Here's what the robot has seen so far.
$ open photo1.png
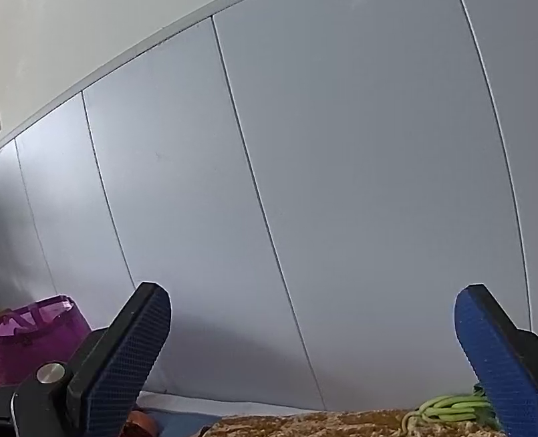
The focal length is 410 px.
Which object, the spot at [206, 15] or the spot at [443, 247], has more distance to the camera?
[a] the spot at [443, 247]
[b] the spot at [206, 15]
[b] the spot at [206, 15]
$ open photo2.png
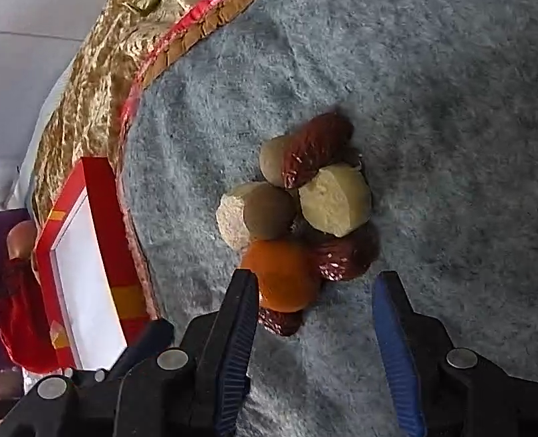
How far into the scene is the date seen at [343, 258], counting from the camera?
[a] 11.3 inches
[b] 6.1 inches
[b] 6.1 inches
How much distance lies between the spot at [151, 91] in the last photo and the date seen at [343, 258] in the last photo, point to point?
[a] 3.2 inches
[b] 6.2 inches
[b] 6.2 inches
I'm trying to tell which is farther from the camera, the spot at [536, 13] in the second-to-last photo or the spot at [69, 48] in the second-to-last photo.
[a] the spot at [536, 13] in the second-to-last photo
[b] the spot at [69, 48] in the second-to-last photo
[b] the spot at [69, 48] in the second-to-last photo
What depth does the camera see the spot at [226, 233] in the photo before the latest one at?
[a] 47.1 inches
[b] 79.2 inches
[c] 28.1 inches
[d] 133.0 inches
[c] 28.1 inches
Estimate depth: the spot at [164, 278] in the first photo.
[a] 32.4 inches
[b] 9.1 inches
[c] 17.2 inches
[a] 32.4 inches
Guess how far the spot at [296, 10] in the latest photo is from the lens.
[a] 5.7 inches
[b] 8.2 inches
[a] 5.7 inches
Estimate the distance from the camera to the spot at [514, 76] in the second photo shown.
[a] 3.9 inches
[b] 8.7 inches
[a] 3.9 inches
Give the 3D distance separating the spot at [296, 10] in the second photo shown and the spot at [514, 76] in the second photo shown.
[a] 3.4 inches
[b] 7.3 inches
[a] 3.4 inches
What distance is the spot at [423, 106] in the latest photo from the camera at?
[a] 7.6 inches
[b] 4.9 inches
[b] 4.9 inches
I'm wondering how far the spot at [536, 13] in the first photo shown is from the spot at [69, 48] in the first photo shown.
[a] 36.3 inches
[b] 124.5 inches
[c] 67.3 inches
[a] 36.3 inches
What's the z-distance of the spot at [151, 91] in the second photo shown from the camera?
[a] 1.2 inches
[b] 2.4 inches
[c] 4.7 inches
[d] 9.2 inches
[d] 9.2 inches
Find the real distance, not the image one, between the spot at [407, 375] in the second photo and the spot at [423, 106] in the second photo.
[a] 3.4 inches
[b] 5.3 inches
[a] 3.4 inches
